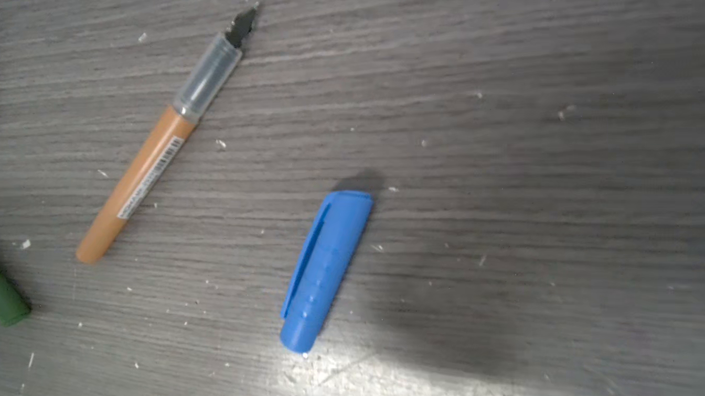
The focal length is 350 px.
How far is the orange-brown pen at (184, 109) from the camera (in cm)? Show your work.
Real size ≈ 12.3 cm
Edges: (81, 260), (257, 6)
Size in the image = sqrt((257 - 81)^2 + (260 - 6)^2) = 309 px
Distance = focal length * real size / size in the image = 350 * 12.3 / 309 = 13.9 cm
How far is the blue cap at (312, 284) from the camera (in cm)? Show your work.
Real size ≈ 5.7 cm
Edges: (286, 347), (353, 191)
Size in the image = sqrt((353 - 286)^2 + (347 - 191)^2) = 170 px
Distance = focal length * real size / size in the image = 350 * 5.7 / 170 = 11.7 cm
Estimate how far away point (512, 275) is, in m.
0.11
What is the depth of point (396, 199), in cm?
12.1
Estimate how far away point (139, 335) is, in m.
0.16
